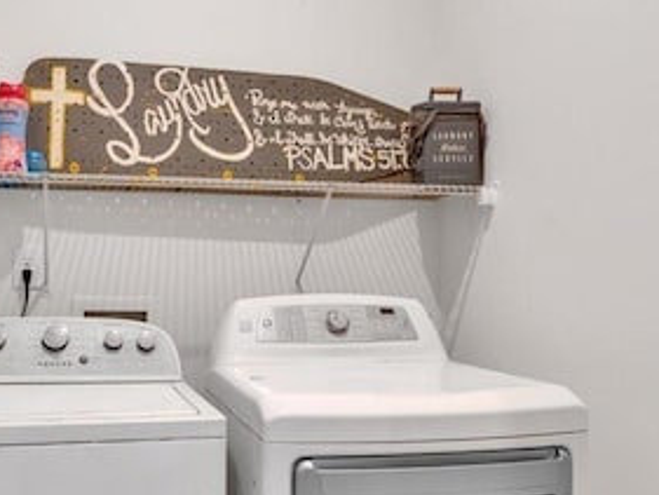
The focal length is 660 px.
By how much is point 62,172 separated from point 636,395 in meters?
1.58

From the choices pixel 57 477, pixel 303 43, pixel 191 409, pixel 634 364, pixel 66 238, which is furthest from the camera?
pixel 303 43

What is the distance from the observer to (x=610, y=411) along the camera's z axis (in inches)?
66.8

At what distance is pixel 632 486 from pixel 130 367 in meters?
1.21

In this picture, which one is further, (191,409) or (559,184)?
(559,184)

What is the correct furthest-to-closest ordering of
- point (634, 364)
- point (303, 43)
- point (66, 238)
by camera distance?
point (303, 43) → point (66, 238) → point (634, 364)

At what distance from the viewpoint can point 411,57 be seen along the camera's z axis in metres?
2.46

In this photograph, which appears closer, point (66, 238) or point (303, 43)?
point (66, 238)

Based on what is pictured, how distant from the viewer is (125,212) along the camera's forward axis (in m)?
2.02

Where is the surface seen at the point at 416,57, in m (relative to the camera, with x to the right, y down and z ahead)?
(0.27, -0.65, 2.47)

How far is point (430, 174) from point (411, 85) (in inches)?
17.3

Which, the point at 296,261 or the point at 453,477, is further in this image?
the point at 296,261

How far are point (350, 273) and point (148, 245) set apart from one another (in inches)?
27.3

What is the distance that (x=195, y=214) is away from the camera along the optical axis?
6.92ft

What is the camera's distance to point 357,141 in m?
2.31

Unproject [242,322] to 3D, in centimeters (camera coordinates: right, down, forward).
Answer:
(-25, 21, 184)

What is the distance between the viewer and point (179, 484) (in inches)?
45.5

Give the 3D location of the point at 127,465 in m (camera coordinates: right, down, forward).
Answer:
(-0.36, 0.39, 1.12)

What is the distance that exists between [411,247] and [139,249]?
944mm

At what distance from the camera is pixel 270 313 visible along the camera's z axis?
1881 millimetres

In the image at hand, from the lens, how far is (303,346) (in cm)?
186

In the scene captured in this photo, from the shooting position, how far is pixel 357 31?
94.1 inches

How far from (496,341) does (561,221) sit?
1.41 ft
